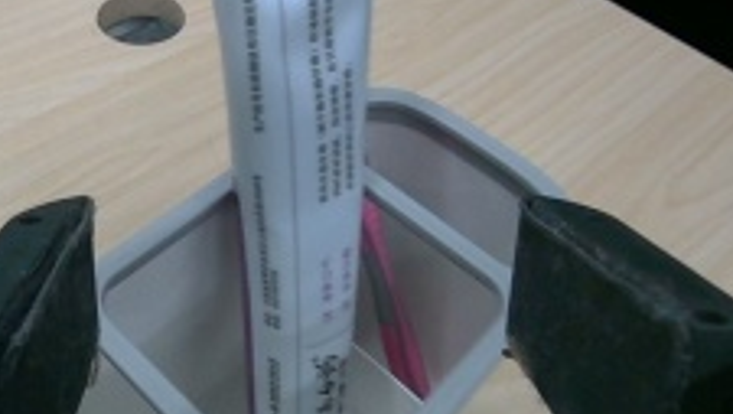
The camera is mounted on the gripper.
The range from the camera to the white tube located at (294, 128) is 149 mm.
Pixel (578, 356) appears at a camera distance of 90 mm.
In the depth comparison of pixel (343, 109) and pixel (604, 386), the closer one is pixel (604, 386).
